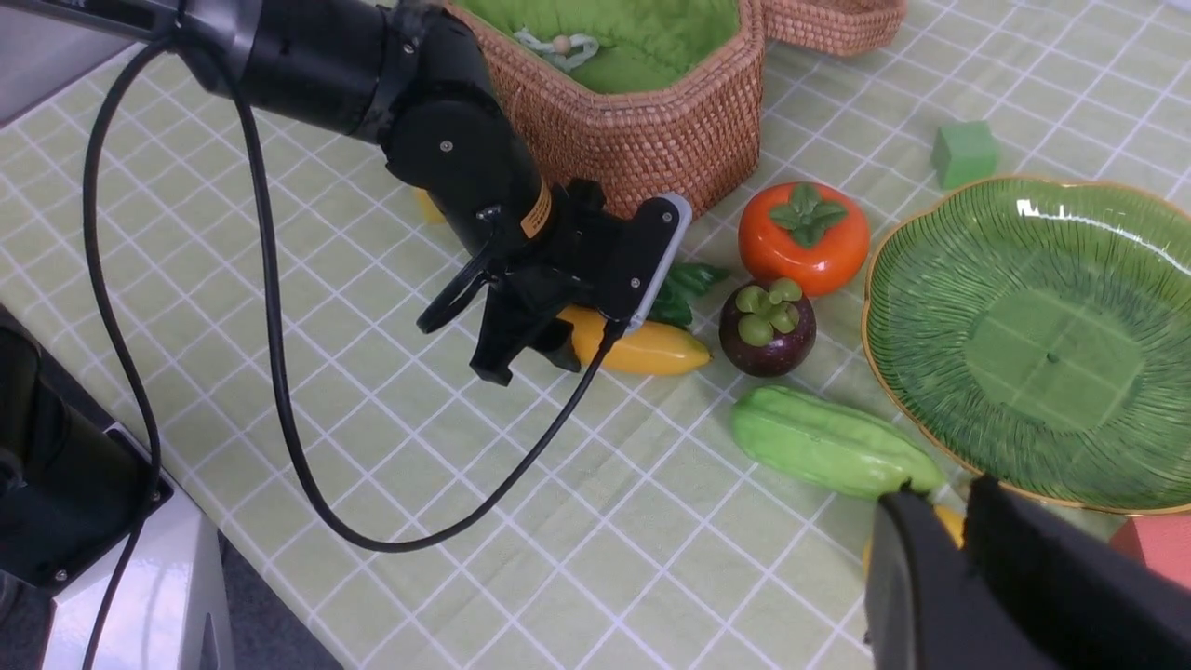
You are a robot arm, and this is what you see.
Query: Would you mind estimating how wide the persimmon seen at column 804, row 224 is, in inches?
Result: 3.4 in
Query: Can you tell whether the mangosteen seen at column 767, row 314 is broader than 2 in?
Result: Yes
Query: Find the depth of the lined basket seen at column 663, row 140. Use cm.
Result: 55.5 cm
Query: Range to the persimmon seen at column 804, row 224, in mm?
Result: 556 mm
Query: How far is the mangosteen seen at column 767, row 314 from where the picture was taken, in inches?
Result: 20.7 in
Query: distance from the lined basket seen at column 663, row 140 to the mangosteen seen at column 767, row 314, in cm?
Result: 13.5 cm
